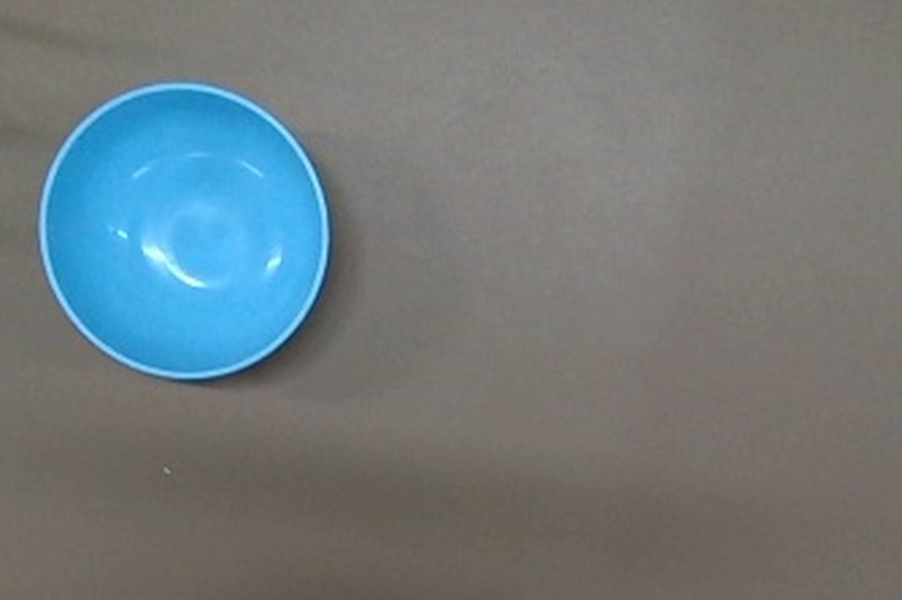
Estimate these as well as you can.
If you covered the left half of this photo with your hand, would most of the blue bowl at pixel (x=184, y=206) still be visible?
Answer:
no
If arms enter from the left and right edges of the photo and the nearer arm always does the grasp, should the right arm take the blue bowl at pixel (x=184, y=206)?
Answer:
no
